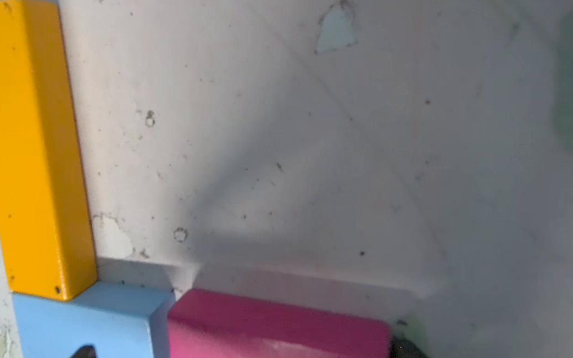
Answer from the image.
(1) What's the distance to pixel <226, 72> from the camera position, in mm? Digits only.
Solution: 99
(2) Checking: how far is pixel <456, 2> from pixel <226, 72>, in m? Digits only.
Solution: 0.056
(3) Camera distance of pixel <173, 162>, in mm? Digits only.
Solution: 110
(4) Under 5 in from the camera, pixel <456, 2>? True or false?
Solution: True
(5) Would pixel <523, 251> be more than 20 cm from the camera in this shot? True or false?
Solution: False
